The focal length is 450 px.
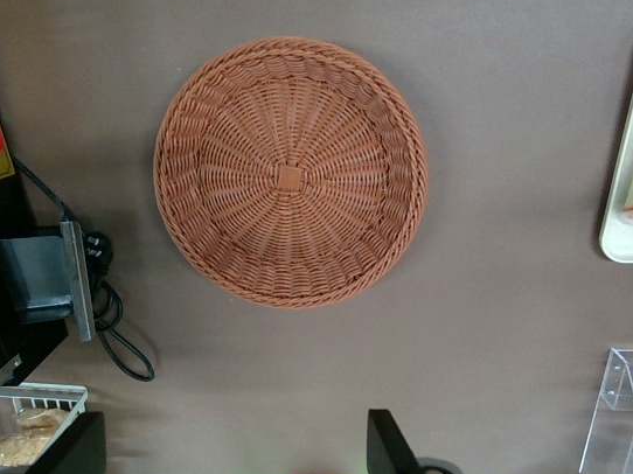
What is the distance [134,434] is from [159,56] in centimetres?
55.7

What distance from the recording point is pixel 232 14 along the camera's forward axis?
0.478m

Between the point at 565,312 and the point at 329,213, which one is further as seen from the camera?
the point at 565,312

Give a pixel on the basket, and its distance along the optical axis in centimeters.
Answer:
(291, 172), 51.4 centimeters

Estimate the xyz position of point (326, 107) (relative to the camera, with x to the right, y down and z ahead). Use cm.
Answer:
(1.0, -13.8, 49.1)

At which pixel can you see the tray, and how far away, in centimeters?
(632, 239), 54.8 centimeters

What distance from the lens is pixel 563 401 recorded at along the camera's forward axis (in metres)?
0.633

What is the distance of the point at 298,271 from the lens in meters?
0.552

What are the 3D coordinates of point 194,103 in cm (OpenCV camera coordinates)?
(-12.6, -13.7, 46.4)

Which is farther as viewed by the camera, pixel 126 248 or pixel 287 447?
pixel 287 447

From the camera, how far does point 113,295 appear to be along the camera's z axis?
0.592 metres

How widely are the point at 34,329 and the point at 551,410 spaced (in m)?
0.706

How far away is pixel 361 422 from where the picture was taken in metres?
0.661

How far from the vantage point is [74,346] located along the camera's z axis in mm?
637

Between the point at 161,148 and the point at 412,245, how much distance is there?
1.026 ft

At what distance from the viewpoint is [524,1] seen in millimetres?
466

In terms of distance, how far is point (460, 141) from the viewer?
0.517 meters

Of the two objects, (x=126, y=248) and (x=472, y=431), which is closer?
(x=126, y=248)

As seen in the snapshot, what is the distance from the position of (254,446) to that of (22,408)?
1.197 ft
